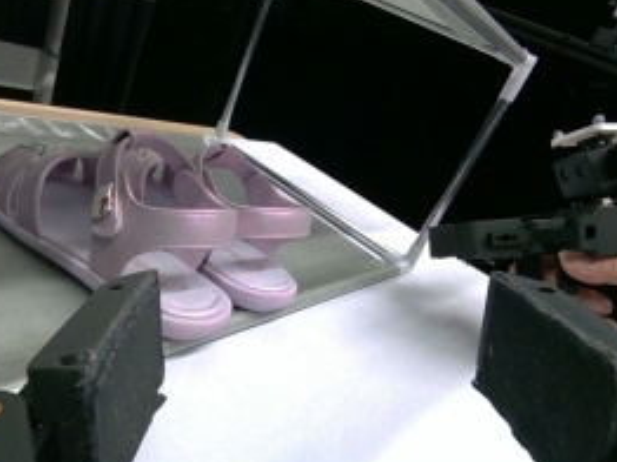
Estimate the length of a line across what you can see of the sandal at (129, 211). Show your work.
Actual span ≈ 8.4 cm
Opposite edges: (82, 282), (173, 147)
Span in the image = √((173 - 82)² + (282 - 147)²) = 163 px
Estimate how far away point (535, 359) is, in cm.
8.4
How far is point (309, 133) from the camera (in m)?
1.523
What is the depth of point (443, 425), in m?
0.285
